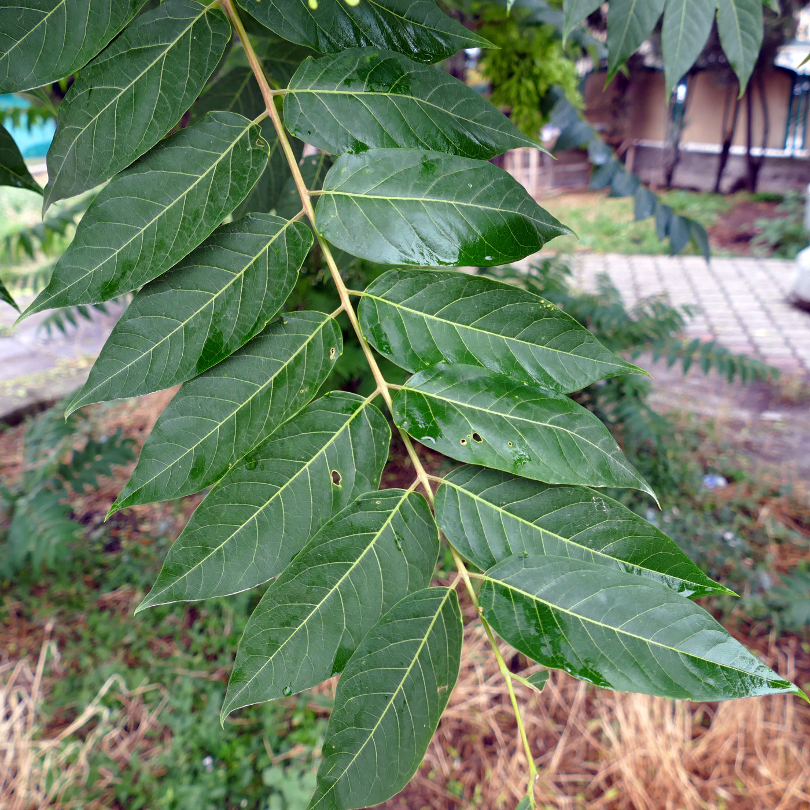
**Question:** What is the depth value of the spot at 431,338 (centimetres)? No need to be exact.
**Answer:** 29 centimetres.

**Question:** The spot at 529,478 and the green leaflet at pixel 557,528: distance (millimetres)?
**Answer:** 19 millimetres.

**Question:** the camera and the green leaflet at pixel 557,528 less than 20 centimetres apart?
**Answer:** No.

